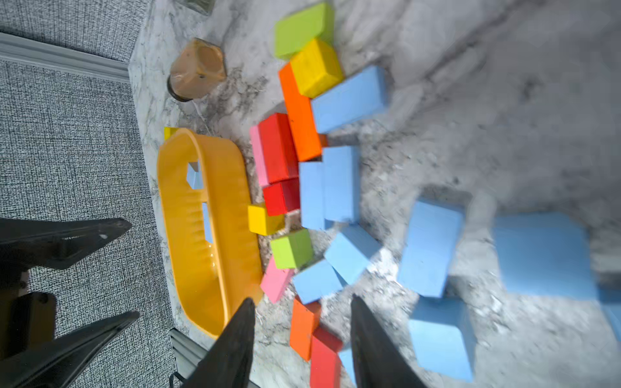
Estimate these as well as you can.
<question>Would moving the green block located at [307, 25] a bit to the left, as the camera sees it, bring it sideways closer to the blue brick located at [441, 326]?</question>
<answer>no</answer>
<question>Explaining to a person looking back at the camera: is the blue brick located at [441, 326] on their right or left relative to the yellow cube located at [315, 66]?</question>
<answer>left</answer>
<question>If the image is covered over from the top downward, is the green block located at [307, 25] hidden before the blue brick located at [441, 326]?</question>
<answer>yes</answer>
